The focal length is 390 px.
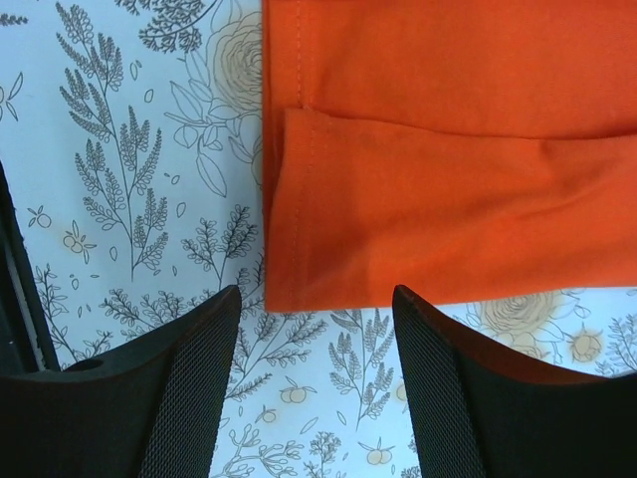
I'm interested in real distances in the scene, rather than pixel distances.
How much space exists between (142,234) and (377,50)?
128 mm

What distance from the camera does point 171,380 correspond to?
0.08 m

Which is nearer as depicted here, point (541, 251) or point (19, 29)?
point (19, 29)

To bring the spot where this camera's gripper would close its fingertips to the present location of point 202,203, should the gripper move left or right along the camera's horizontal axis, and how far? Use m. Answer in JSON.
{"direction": "left", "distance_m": 0.050}

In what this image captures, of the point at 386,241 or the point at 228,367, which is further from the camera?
the point at 386,241

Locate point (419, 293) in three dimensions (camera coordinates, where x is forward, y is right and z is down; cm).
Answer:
(19.2, 4.9, 2.4)

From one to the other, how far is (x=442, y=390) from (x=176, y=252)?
0.429ft

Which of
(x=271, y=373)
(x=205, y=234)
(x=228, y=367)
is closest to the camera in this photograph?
(x=228, y=367)

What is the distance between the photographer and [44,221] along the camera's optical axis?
0.17 meters

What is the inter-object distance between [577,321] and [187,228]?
0.696ft

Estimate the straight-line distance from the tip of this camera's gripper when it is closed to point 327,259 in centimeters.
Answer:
3.1

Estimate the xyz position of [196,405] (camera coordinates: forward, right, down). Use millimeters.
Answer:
(100, -31, 42)

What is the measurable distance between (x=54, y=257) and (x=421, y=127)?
0.17m

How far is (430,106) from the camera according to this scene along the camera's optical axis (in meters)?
0.17

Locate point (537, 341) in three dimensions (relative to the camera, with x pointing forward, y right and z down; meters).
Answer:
(0.216, 0.122, 0.054)

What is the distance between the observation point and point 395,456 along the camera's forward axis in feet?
0.76

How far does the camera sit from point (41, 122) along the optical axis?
15.5 cm

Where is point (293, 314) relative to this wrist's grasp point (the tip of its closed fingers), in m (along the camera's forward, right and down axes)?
(0.045, -0.011, 0.016)

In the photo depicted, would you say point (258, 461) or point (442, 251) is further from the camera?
point (258, 461)

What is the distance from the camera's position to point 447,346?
8.8cm

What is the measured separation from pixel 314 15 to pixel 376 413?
0.20 metres

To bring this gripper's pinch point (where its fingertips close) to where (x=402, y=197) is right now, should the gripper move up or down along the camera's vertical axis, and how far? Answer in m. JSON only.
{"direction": "up", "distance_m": 0.040}

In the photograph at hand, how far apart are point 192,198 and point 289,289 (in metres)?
0.06

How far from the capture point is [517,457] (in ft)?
0.20

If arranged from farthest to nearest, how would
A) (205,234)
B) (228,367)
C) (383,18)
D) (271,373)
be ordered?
(271,373) → (205,234) → (383,18) → (228,367)

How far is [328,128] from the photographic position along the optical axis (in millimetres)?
159

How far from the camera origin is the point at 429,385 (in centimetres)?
10.2
